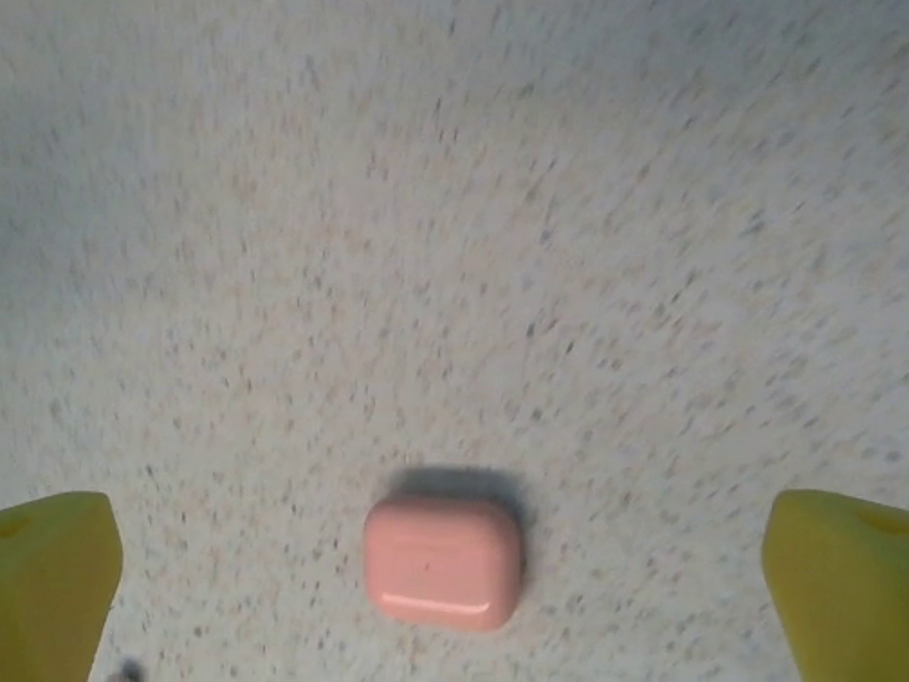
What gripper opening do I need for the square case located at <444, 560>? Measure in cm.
~6.0cm
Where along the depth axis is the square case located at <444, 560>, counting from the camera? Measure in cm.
~24.8cm
